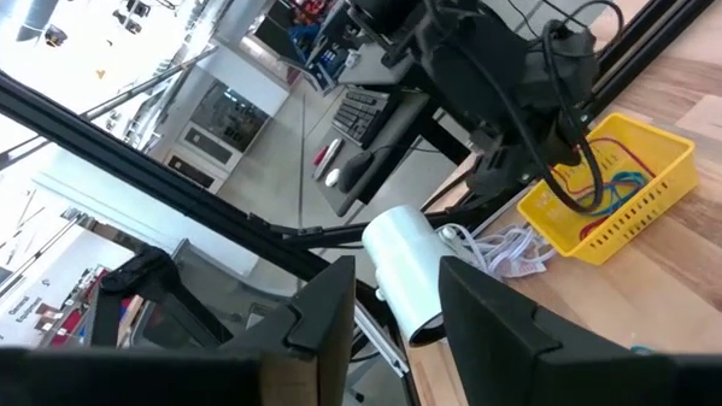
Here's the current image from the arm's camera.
What depth would a depth sensor at the camera report for pixel (0, 31)? Answer in a sentence.
The range from the camera to pixel (0, 31) is 275.8 cm.
How far is pixel (131, 35) from me, looking through this camera? Answer in a sentence.
Pixel (131, 35) is at a depth of 408.0 cm.
What's the camera depth reading for pixel (649, 72)? Answer in a sentence.
In this image, the depth of pixel (649, 72) is roughly 50.6 cm.
Can you tell how far pixel (615, 86) is from the camera? Answer in a sentence.
From where the picture was taken, pixel (615, 86) is about 52.4 cm away.
In the actual world, pixel (487, 74) is how far from pixel (131, 35)? Answer in a sentence.
Pixel (487, 74) and pixel (131, 35) sit about 484.9 cm from each other.
Need depth of pixel (0, 98) from the camera. Answer in a sentence.
The distance from the camera to pixel (0, 98) is 43.4 cm.
